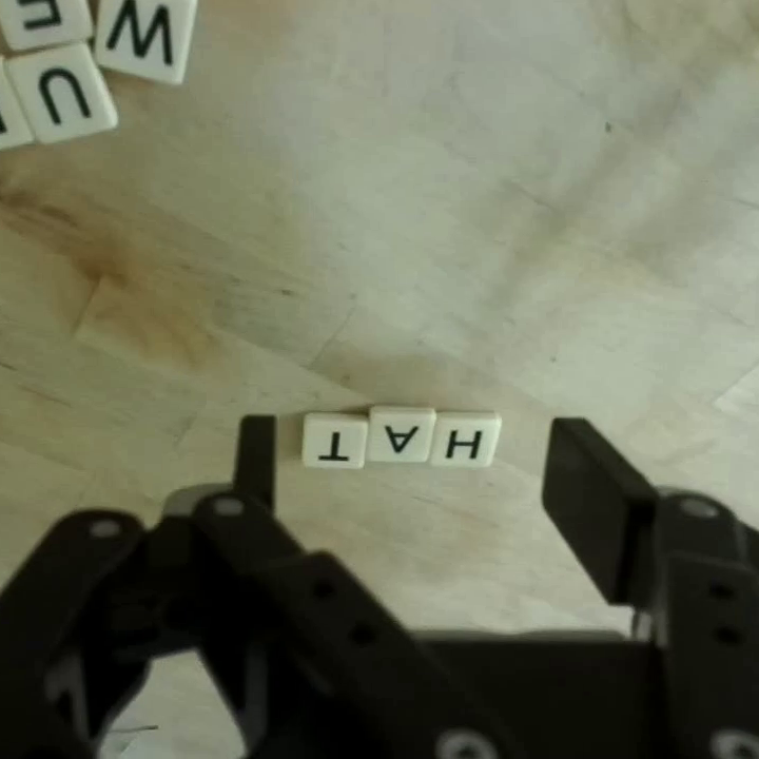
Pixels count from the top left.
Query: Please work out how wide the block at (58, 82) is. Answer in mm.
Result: I'd say 19 mm.
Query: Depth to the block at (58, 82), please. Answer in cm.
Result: It's 17 cm away.
